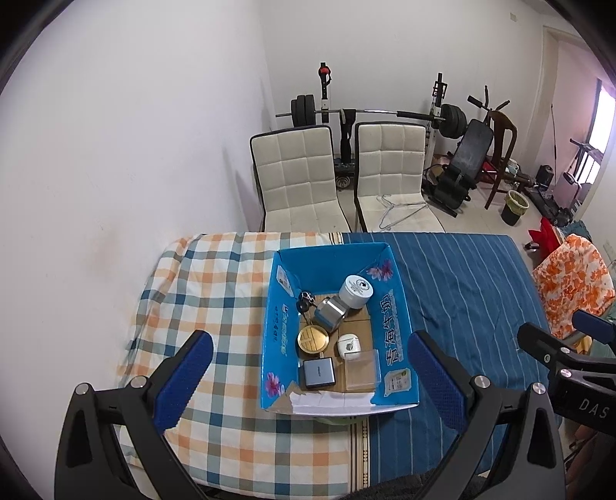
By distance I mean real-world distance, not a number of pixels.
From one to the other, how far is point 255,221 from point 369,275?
119.0 centimetres

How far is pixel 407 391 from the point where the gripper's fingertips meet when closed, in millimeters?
322

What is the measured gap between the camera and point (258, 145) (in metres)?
1.019

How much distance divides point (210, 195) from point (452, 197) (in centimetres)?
180.1

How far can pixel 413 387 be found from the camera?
32.3cm

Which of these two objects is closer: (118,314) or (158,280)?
(118,314)

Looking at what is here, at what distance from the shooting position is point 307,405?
36.7 centimetres

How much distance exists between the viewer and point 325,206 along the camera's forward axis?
4.081 ft

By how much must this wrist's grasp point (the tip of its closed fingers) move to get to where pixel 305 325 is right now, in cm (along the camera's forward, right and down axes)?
(38.9, -0.5, 10.9)

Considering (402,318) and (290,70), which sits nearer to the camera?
(402,318)

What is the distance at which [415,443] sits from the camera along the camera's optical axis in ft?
1.082

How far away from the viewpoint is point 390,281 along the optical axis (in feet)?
1.531

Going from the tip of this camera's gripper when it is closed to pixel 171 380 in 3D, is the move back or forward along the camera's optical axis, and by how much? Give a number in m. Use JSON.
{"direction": "back", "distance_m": 0.061}

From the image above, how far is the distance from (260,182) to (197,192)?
399mm

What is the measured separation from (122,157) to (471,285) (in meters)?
0.972

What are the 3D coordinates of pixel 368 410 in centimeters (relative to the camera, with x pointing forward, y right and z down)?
(31.9, 9.7, 24.1)

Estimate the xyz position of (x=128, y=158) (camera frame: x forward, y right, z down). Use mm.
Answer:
(433, -462, -265)

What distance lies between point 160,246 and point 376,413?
2.289 ft

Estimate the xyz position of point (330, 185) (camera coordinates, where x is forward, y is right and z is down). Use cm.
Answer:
(120.5, 11.5, -40.2)

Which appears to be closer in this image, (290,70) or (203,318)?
(203,318)

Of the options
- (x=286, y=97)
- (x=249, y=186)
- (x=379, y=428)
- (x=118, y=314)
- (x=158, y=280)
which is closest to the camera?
(x=379, y=428)

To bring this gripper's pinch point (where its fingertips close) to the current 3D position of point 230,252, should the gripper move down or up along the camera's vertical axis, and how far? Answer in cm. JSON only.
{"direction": "up", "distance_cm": 6.2}

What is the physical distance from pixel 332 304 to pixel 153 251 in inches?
20.73

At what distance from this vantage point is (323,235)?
2.230 ft

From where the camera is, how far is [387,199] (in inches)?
48.64

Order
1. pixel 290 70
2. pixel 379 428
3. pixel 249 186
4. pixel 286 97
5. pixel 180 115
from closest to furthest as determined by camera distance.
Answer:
1. pixel 379 428
2. pixel 180 115
3. pixel 249 186
4. pixel 290 70
5. pixel 286 97

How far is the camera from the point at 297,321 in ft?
1.705
